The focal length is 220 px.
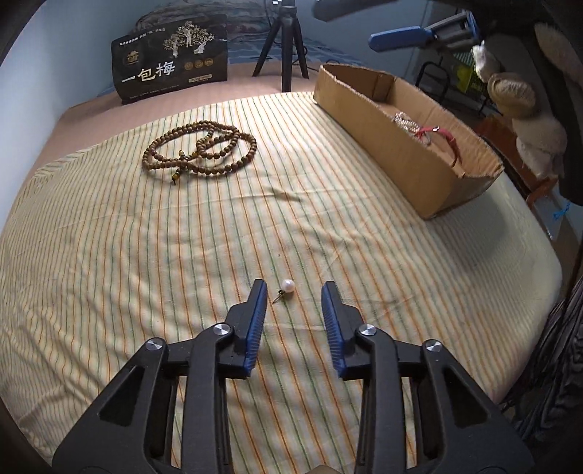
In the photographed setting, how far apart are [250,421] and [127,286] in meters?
0.124

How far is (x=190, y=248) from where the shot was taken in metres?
0.154

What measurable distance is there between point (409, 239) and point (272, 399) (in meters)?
0.164

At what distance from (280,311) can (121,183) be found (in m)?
0.201

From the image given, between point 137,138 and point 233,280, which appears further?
point 137,138

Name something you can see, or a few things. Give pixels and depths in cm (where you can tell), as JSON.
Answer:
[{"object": "small white pearl stud earring", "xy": [286, 287], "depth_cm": 14.3}, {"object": "coiled brown wooden bead necklace", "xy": [200, 150]}, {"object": "long brown cardboard box", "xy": [408, 146], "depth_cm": 17.3}, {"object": "yellow striped cloth", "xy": [146, 255], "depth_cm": 14.5}]

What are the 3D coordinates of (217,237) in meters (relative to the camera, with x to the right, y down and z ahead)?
(-0.055, 0.005, 0.162)

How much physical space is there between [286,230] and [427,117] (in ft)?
1.033

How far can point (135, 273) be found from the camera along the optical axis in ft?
0.447

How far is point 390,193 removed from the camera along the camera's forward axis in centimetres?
20.6

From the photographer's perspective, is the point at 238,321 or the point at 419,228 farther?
the point at 419,228

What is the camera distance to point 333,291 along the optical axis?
10.0cm

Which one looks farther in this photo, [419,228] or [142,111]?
[142,111]

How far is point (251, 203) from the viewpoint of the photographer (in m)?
0.181

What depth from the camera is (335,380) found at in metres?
0.114

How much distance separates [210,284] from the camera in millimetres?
141

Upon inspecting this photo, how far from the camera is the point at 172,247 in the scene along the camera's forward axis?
0.500 feet

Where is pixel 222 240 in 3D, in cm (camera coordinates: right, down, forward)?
(-5.1, 0.7, 16.0)
